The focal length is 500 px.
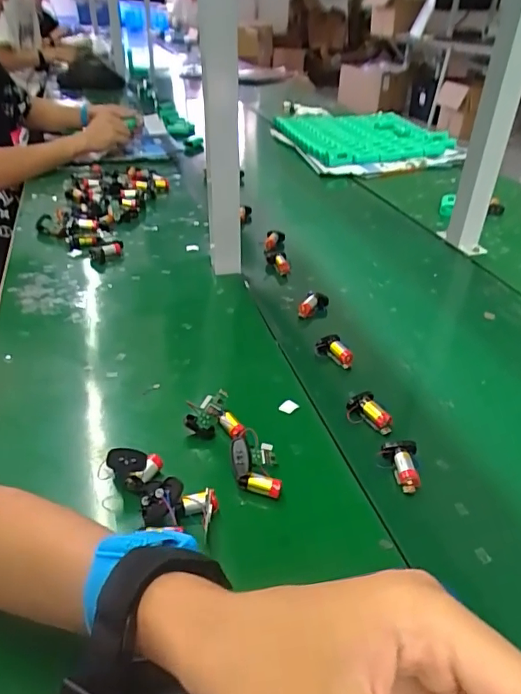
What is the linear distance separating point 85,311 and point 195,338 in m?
0.152

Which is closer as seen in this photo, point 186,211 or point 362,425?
point 362,425

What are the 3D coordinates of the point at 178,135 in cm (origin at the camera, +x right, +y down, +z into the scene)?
(-26.3, -67.5, 160.6)

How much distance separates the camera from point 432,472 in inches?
19.01

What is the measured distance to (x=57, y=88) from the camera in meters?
2.339

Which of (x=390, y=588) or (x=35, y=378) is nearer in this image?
(x=390, y=588)

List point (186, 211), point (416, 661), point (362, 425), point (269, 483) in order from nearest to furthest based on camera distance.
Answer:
point (416, 661), point (269, 483), point (362, 425), point (186, 211)

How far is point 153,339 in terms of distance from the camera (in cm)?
64.0

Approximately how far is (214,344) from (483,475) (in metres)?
0.340

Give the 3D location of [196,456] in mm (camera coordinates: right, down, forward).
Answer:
(-66, 112, 516)

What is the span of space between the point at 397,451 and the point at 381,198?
808mm

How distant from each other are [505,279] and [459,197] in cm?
17.7

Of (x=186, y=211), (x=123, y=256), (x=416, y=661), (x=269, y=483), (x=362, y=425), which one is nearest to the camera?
(x=416, y=661)

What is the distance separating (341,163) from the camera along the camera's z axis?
1.310 m

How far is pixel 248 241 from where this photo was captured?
1027 millimetres

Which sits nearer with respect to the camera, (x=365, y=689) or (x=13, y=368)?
(x=365, y=689)

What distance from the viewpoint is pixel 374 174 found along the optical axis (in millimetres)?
1240

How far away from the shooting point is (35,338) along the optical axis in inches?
24.23

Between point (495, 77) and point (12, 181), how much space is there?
3.235ft

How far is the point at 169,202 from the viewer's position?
1014 millimetres

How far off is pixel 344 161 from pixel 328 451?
1026 mm

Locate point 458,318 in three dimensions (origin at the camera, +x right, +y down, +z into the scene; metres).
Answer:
(0.286, -0.042, 0.727)

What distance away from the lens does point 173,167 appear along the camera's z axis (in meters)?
1.251
